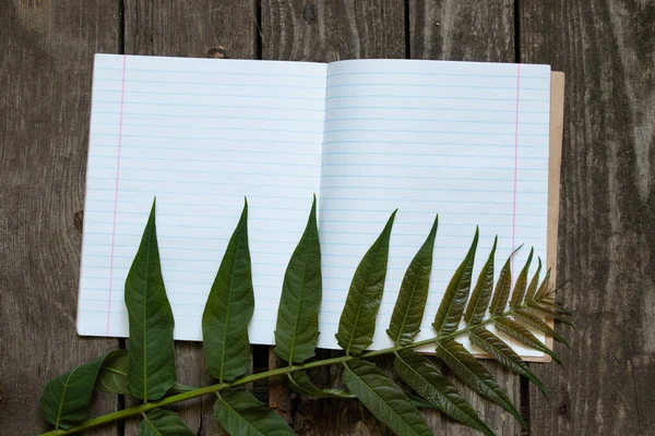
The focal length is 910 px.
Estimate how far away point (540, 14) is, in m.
0.680
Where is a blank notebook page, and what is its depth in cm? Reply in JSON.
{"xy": [430, 171], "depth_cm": 66.4}
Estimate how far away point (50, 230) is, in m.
0.678
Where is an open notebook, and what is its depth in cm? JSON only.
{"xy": [297, 159], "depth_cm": 67.0}
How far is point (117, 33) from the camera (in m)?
0.685
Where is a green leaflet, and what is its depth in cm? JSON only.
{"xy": [150, 322], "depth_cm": 63.2}
